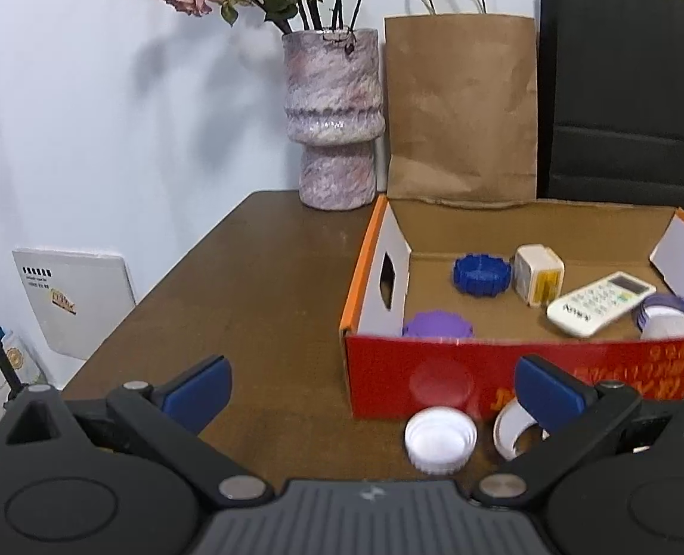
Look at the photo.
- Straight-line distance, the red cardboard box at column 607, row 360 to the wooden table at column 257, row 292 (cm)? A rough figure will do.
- 31cm
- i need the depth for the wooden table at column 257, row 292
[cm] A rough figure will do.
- 42cm
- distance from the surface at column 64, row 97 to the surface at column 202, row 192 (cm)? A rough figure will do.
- 37cm
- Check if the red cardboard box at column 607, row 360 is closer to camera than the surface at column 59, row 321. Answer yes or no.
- Yes
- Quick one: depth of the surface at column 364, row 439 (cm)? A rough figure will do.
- 26cm
